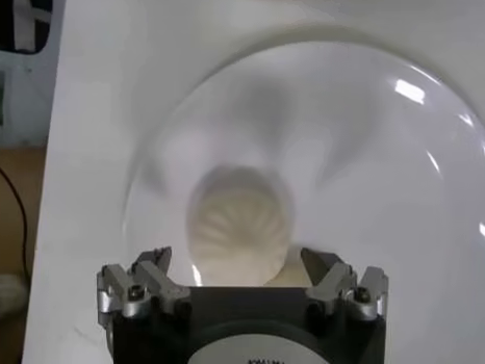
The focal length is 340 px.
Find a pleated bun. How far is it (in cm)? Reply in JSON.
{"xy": [240, 226], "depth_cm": 23.6}
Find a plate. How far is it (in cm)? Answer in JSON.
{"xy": [427, 167], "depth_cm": 28.5}
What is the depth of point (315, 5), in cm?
28.2
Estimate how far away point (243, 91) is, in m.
0.262
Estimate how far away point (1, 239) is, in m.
1.043
